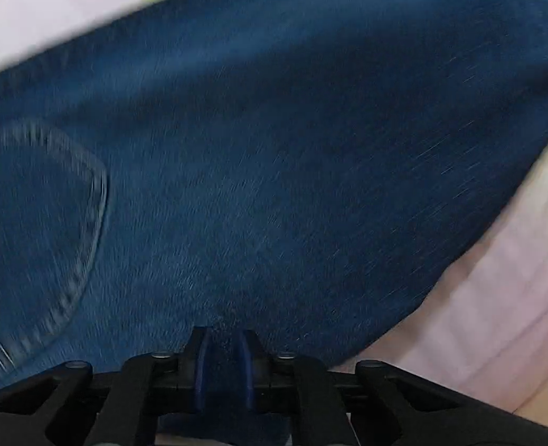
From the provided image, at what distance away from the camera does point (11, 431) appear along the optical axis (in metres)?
0.054

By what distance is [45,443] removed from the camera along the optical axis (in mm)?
53

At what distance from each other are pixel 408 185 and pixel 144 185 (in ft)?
0.450

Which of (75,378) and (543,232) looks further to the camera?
(543,232)

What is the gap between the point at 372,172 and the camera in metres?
0.200

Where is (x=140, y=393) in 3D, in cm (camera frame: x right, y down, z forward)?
(-2.9, 3.8, 7.9)

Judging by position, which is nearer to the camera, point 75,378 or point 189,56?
point 75,378

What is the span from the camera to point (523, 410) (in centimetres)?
18.9

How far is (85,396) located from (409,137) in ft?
0.631

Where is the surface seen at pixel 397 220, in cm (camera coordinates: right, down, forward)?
(6.3, -0.2, 19.6)

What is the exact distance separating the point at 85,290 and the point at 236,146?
0.355 ft

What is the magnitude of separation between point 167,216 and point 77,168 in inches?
2.43

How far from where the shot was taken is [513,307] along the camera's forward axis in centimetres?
20.3

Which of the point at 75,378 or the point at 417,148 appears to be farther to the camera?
the point at 417,148

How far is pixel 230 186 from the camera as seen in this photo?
0.195 metres

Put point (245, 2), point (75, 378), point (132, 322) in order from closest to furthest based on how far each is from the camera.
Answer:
point (75, 378) → point (132, 322) → point (245, 2)

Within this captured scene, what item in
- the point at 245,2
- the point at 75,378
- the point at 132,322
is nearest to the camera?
the point at 75,378

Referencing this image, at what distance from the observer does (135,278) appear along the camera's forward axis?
18.7cm

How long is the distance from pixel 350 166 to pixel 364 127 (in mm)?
24

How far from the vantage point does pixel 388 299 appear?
19.3 centimetres

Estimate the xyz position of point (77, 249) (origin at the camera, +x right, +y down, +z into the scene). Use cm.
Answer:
(-10.3, 1.3, 19.0)

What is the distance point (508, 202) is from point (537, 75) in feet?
0.323

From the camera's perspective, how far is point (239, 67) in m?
0.203
